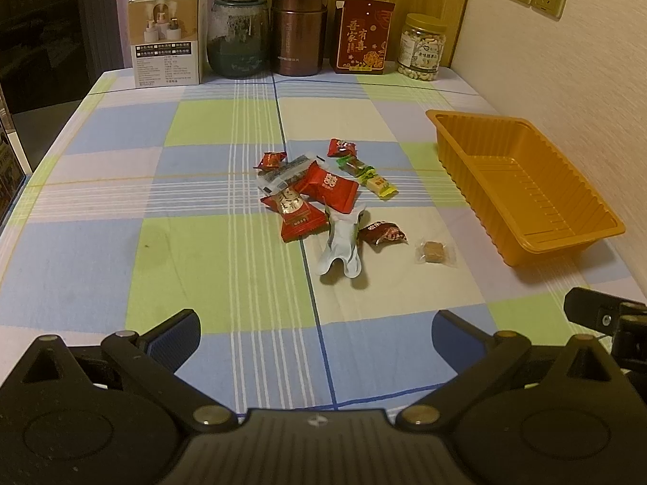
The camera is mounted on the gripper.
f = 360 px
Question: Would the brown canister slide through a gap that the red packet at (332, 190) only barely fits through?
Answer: no

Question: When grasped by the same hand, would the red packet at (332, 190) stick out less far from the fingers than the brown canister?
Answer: yes

